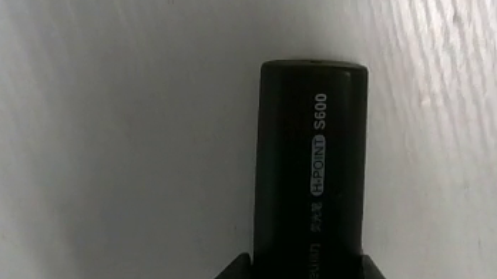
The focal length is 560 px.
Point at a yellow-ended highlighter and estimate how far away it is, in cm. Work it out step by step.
Location: (309, 170)
Opposite edges: (254, 254), (361, 258)
Apparent size = √((361 - 254)² + (258 - 254)²) = 107 px
Real size ≈ 2.5 cm
Distance from the camera = focal length · real size / apparent size = 560 · 2.5 / 107 = 13.1 cm
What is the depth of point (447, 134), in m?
0.136
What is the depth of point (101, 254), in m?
0.146
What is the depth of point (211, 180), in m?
0.139
